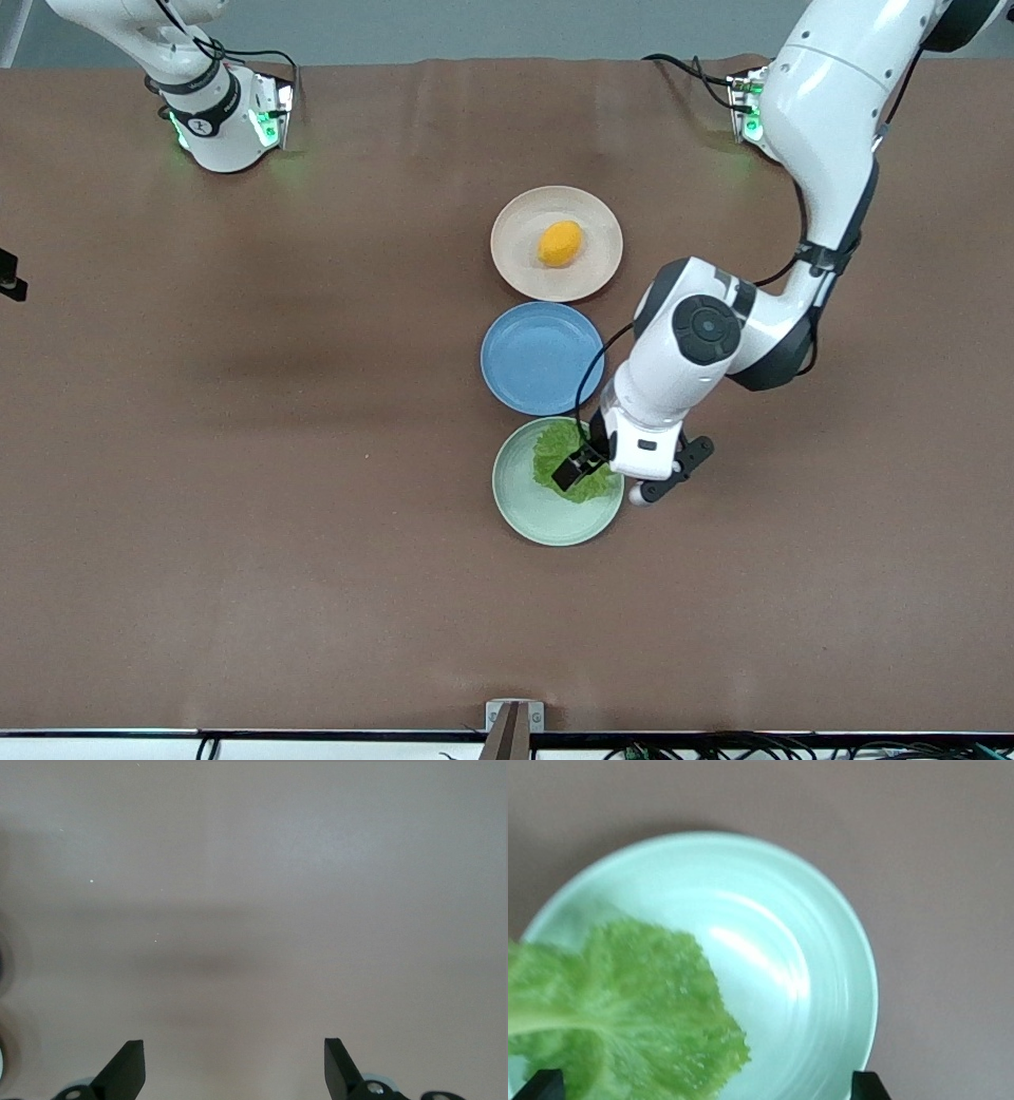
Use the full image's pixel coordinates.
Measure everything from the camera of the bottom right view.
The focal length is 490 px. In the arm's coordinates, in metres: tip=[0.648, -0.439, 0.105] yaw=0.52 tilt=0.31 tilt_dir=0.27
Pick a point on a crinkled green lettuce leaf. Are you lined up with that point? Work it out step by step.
Crinkled green lettuce leaf: at (628, 1041)
Going straight down, the gripper lands at: (665, 1008)
Gap right in the image ≈ -0.019 m
Gap up in the image ≈ -0.012 m
Image right, in the arm's axes = (cos(yaw), sin(yaw)) = (cos(0.52), sin(0.52)) = (0.868, 0.497)
Image up, in the arm's axes = (-sin(yaw), cos(yaw)) = (-0.497, 0.868)
Move = gap right * image right + gap up * image up = -0.019 * (0.868, 0.497) + (-0.012) * (-0.497, 0.868) = (-0.011, -0.020) m
Goal = tip + move = (0.648, -0.439) + (-0.011, -0.020) = (0.637, -0.459) m
Distance to move = sqrt((-0.011)^2 + (-0.020)^2) = 0.023 m
Lined up (within 0.02 m)? 0.023 >= 0.02, so no
